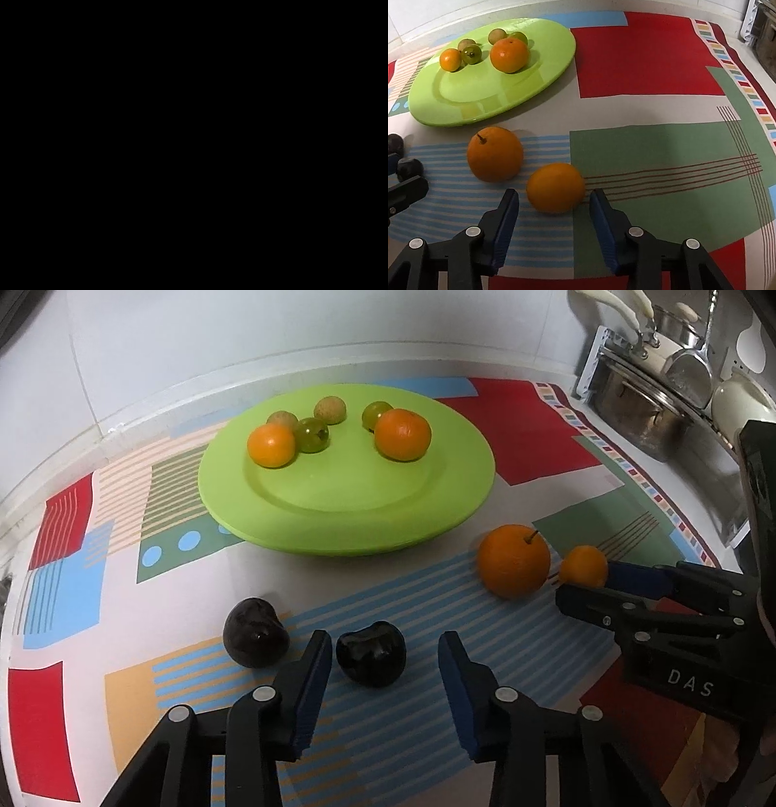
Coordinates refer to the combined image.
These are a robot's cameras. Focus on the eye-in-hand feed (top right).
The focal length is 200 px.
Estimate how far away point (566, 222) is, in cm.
12.0
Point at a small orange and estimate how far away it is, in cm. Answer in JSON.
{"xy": [555, 188], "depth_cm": 10.8}
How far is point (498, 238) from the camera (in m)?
0.074
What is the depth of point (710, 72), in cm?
18.6
